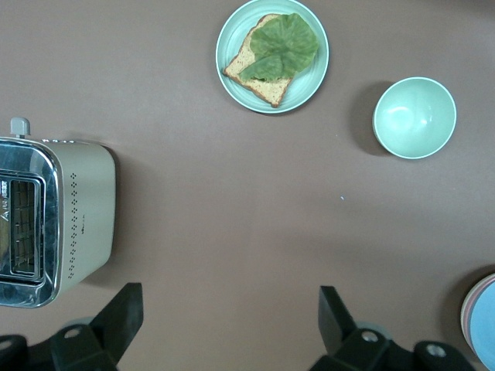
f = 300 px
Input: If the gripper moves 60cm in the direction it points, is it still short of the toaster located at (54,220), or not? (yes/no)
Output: no
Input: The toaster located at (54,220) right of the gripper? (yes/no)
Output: no
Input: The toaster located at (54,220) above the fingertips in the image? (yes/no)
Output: yes
